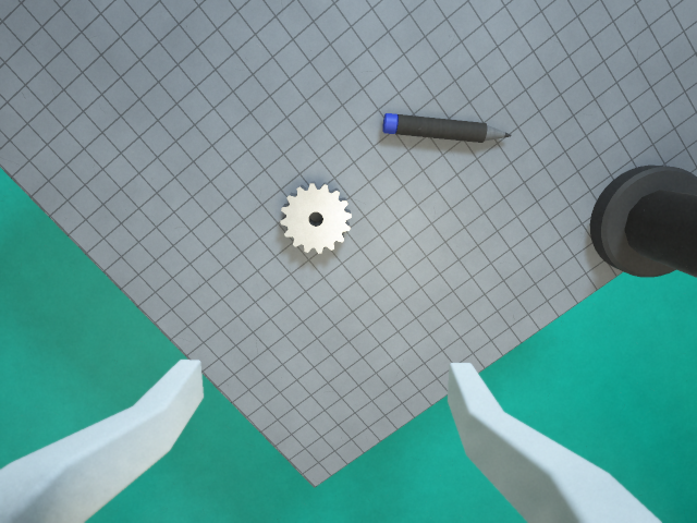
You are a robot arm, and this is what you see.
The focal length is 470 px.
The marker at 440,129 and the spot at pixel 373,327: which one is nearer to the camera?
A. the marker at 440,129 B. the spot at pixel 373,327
A

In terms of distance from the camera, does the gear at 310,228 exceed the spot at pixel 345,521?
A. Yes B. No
B

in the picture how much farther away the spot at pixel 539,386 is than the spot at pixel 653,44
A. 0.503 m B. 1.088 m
B

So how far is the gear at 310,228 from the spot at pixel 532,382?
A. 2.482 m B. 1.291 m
B

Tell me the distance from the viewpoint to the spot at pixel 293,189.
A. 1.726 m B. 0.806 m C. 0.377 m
C

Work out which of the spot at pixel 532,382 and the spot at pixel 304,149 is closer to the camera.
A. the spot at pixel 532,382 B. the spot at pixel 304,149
B

